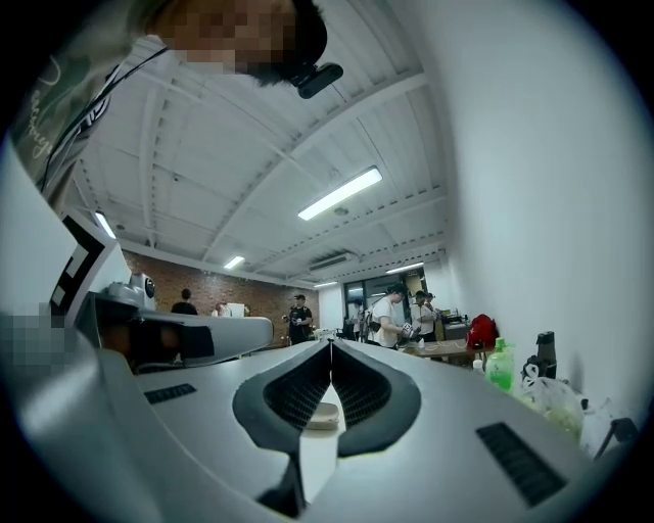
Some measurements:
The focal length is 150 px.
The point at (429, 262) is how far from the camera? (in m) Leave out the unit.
4.48

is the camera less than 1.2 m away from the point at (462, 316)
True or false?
False.

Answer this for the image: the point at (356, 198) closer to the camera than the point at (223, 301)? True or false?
True.

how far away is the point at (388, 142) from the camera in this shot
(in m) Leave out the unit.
1.44

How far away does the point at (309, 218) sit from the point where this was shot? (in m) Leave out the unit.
2.07

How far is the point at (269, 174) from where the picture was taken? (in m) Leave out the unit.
1.57

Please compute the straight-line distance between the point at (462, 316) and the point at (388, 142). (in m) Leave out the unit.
3.73

